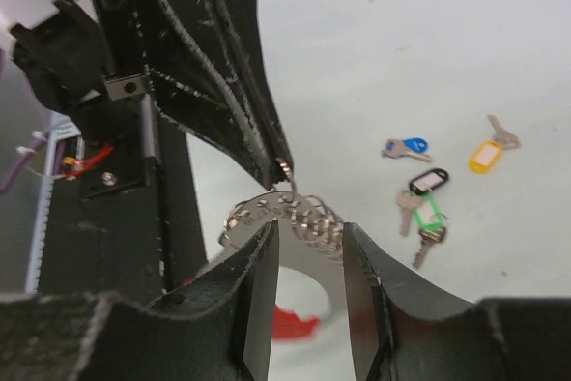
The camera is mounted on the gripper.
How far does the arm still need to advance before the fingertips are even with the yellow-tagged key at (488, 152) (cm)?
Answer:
Along the gripper's pointing direction, the yellow-tagged key at (488, 152) lies ahead of the fingertips by 20.3 centimeters.
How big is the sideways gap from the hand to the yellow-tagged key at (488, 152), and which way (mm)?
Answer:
Lining my fingers up with the yellow-tagged key at (488, 152) takes a sideways move of 189 millimeters to the right.
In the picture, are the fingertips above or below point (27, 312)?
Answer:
In the picture, the fingertips are above point (27, 312).
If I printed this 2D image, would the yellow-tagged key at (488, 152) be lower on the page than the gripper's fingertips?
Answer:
No.
